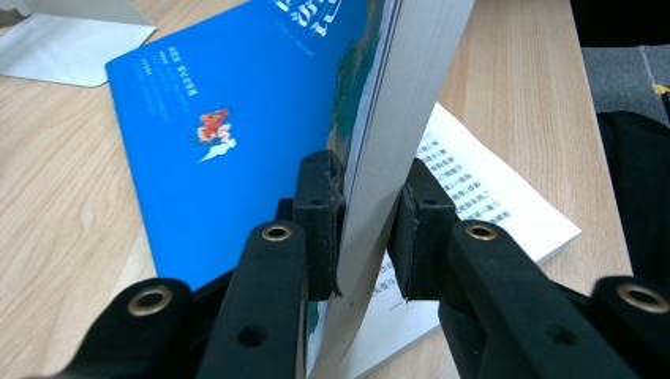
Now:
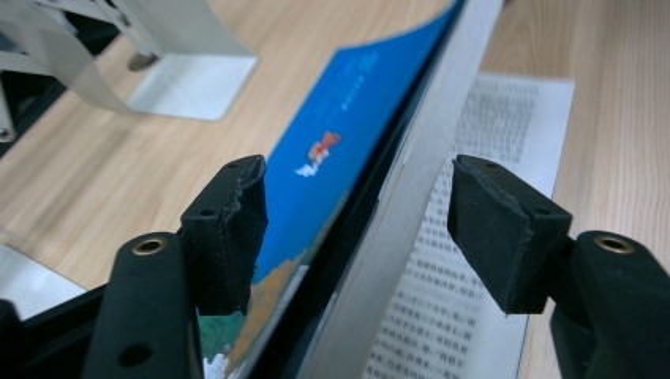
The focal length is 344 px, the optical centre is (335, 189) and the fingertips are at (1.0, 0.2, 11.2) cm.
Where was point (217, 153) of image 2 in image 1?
[91, 122]
